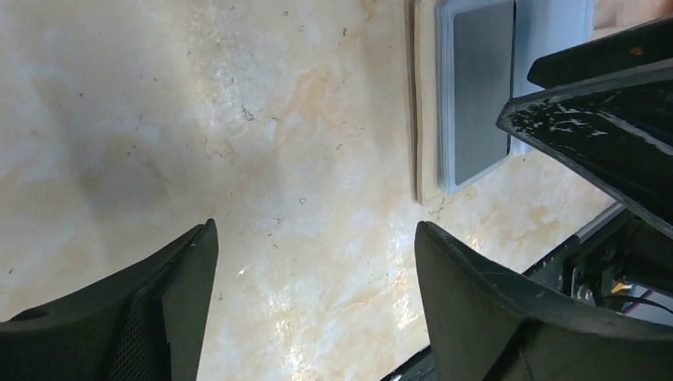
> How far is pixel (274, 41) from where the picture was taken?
The depth of pixel (274, 41) is 0.161 m.
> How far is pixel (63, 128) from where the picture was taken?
The depth of pixel (63, 128) is 0.128 m.
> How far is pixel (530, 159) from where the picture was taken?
The depth of pixel (530, 159) is 0.293 m.
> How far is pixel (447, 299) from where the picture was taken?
The depth of pixel (447, 299) is 0.113 m.
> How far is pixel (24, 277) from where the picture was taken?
The depth of pixel (24, 277) is 0.133 m.
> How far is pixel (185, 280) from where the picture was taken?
The depth of pixel (185, 280) is 0.110 m.
